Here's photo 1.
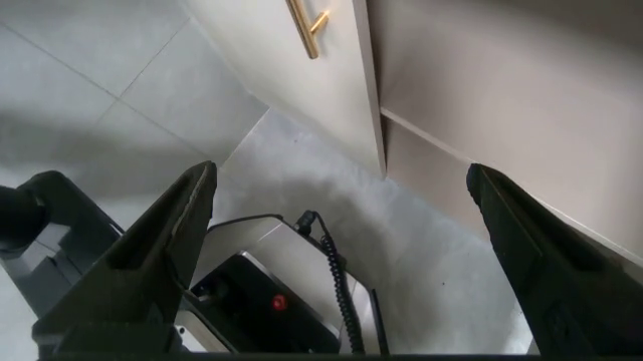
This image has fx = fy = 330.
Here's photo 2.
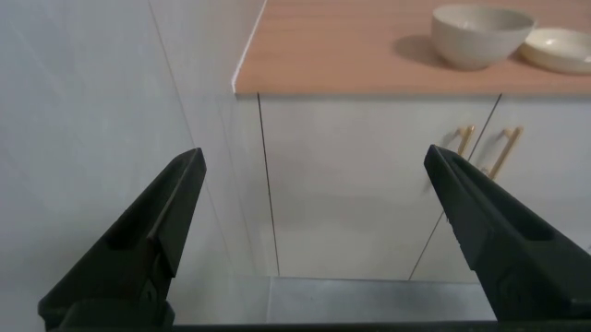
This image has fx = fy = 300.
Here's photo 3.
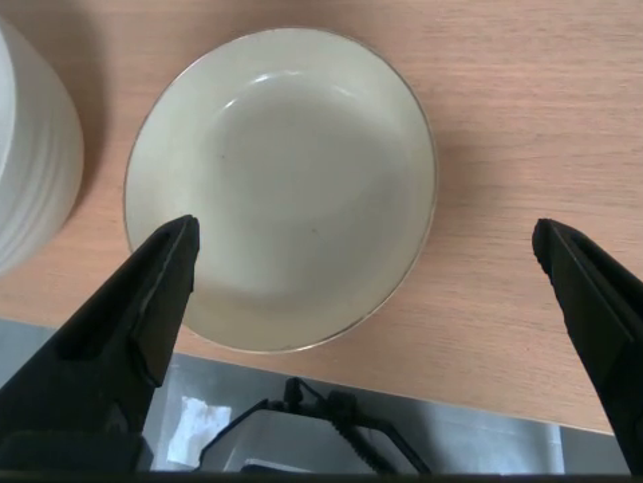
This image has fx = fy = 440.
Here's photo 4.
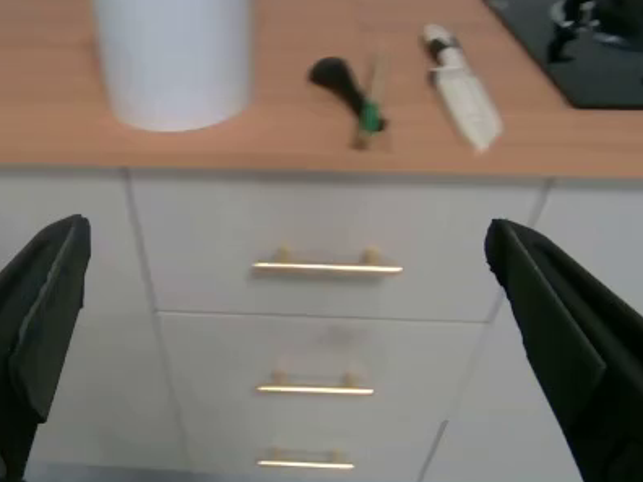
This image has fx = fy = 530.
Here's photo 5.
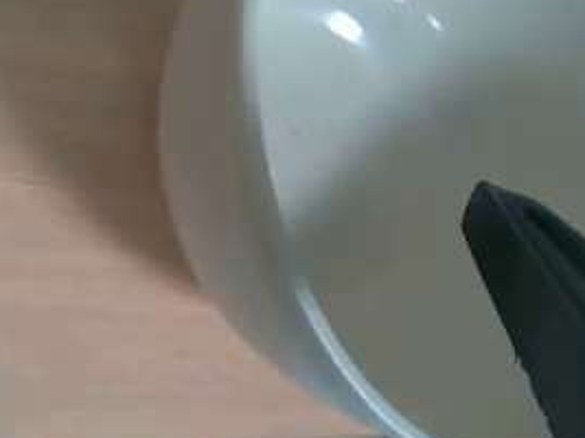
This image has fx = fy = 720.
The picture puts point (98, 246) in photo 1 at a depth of 436 mm.
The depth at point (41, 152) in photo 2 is 129 mm.
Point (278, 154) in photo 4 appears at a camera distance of 483 mm.
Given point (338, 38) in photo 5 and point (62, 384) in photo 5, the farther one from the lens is point (338, 38) in photo 5.
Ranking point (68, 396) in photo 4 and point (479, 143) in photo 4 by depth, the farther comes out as point (68, 396) in photo 4.
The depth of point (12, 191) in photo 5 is 173 mm.
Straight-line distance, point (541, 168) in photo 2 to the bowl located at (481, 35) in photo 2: 332 mm.
